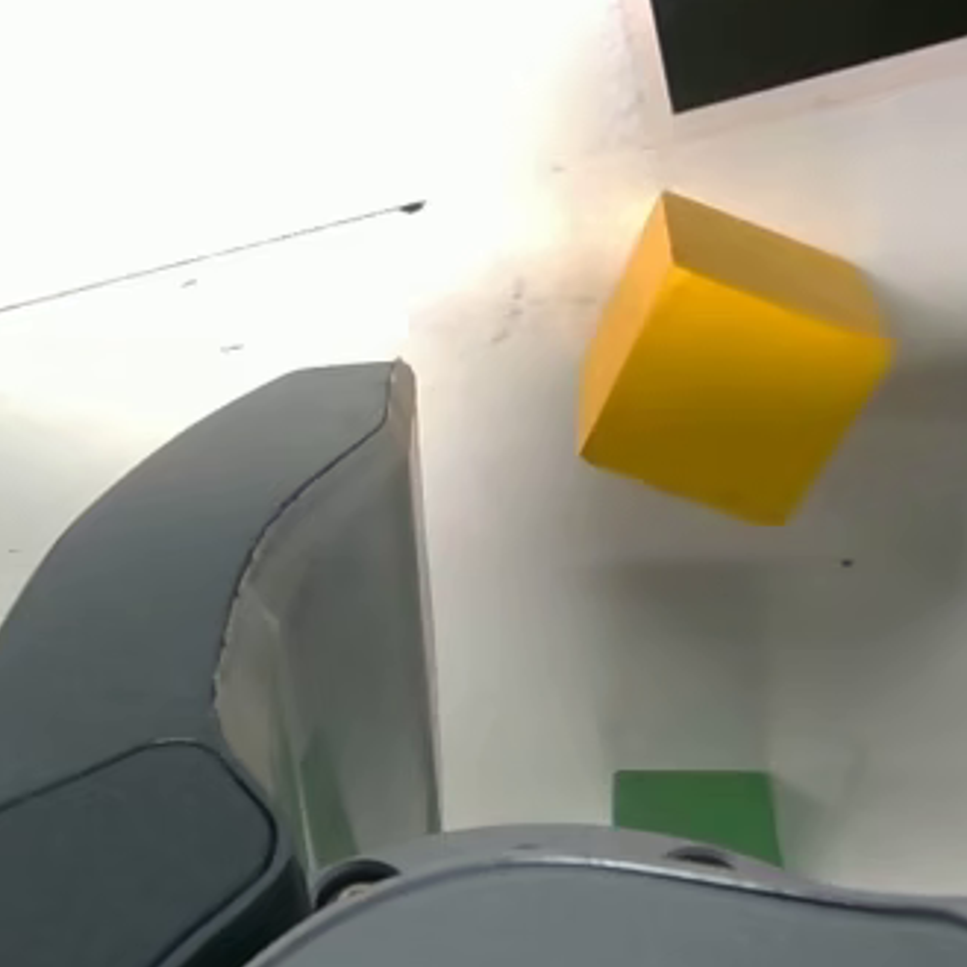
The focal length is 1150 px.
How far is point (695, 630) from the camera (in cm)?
27.1
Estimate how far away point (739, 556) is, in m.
0.259
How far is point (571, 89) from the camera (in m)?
0.212
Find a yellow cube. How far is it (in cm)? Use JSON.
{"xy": [739, 354], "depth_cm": 19.1}
